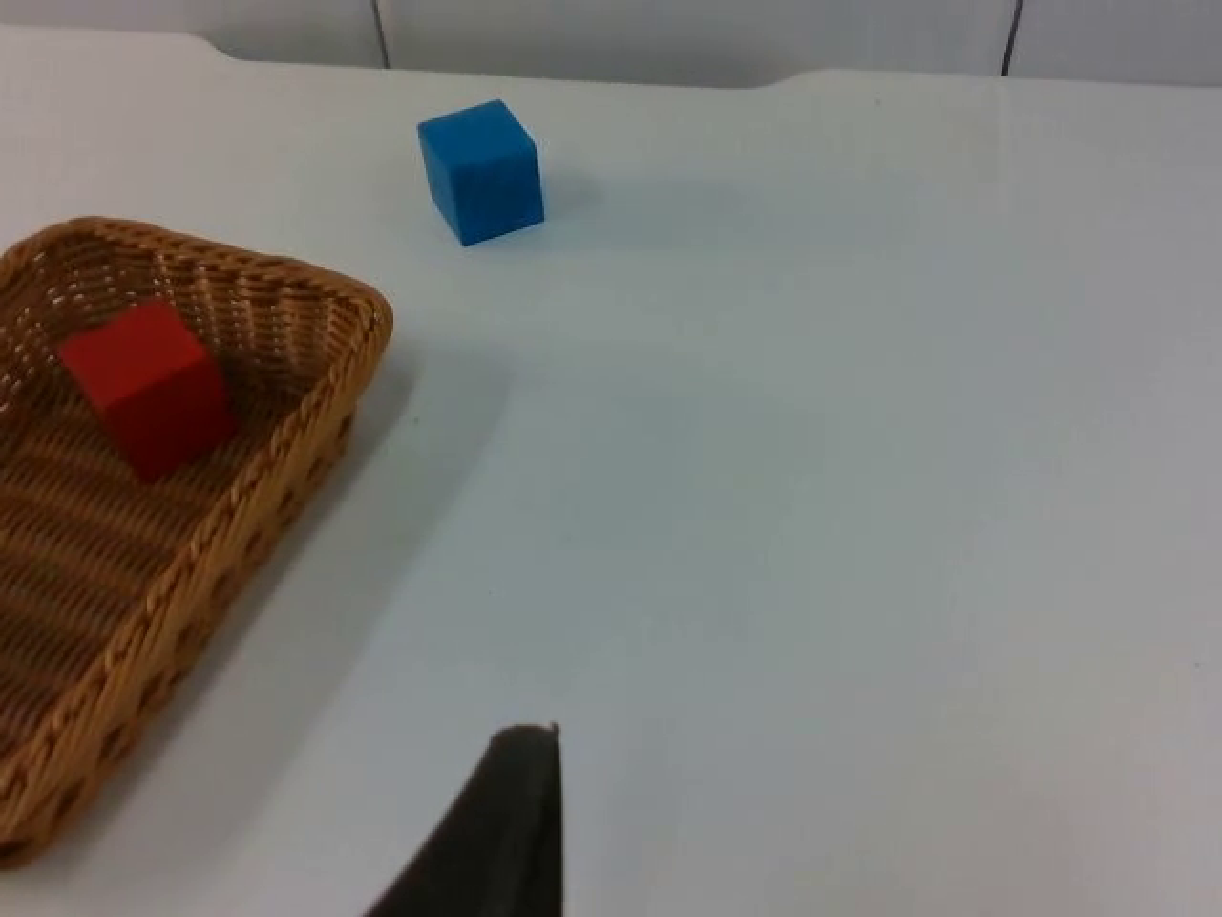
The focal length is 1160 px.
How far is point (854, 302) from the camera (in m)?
0.59
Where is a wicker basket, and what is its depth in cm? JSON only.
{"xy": [121, 572], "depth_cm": 48.6}
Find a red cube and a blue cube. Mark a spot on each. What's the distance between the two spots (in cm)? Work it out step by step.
Red cube: at (146, 373), depth ≈ 48.8 cm
Blue cube: at (482, 157), depth ≈ 60.1 cm
Offset in the image plane ≈ 17.7 cm
Depth offset = 60.1 - 48.8 = 11.3 cm
Distance = sqrt(offset in the image plane^2 + depth offset^2) = sqrt(17.7^2 + 11.3^2) = 21.0 cm
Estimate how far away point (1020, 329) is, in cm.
56.8
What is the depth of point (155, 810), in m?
0.42
